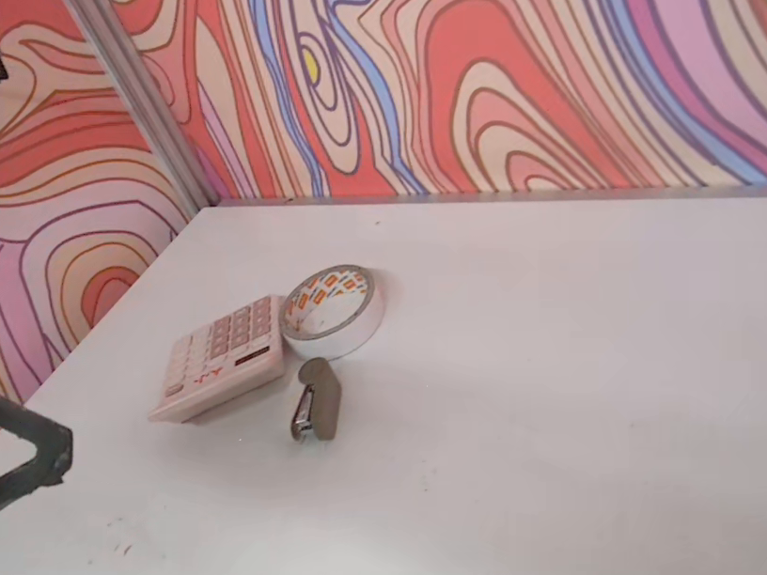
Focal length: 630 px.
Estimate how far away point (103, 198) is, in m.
0.808
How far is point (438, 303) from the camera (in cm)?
51.8
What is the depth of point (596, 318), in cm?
43.5
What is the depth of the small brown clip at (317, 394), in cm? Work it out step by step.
Real size ≈ 5.9 cm
Edges: (312, 436), (323, 358)
Size in the image = √((323 - 312)² + (436 - 358)²) = 79 px
Distance from the camera = focal length × real size / size in the image = 630 × 5.9 / 79 = 47.1 cm
